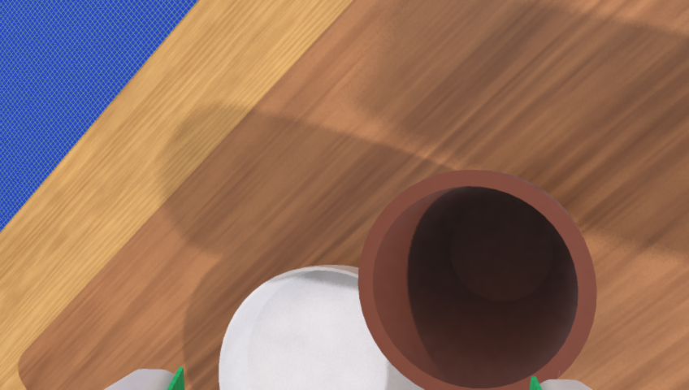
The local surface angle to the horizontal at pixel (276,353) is 0 deg.
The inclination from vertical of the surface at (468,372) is 1 deg.
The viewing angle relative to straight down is 20 deg.
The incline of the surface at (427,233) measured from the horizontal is 83 deg.
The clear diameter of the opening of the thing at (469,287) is 53 mm.
